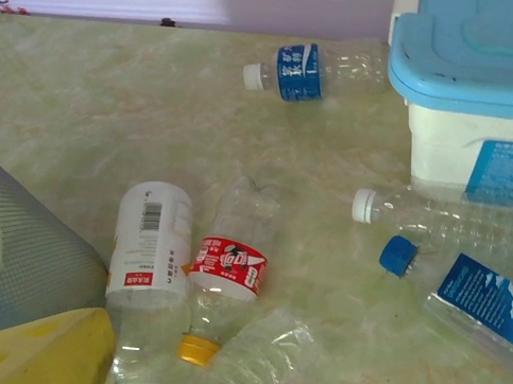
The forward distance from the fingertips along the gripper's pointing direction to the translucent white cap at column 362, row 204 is 10.2 in.
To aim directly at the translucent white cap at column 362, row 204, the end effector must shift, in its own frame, down.
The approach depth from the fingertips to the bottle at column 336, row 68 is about 15.6 in.
